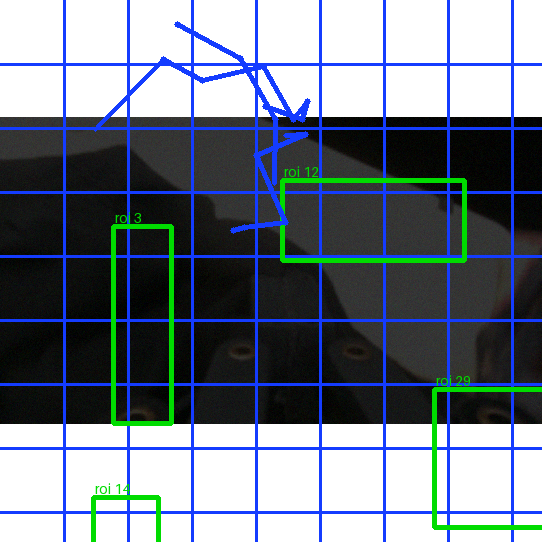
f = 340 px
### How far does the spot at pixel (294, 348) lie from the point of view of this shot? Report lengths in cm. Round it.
around 8 cm

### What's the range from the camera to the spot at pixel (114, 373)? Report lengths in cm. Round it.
around 20 cm

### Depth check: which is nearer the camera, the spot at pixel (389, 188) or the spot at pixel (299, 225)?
the spot at pixel (299, 225)

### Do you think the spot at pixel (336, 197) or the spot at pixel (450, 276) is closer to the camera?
the spot at pixel (450, 276)

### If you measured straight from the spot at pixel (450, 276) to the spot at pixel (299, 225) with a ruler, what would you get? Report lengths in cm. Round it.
around 16 cm

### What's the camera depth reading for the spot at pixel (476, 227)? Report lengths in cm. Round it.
around 45 cm

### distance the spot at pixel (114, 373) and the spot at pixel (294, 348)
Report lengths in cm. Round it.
around 16 cm

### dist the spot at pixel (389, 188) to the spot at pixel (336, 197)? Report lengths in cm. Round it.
around 10 cm

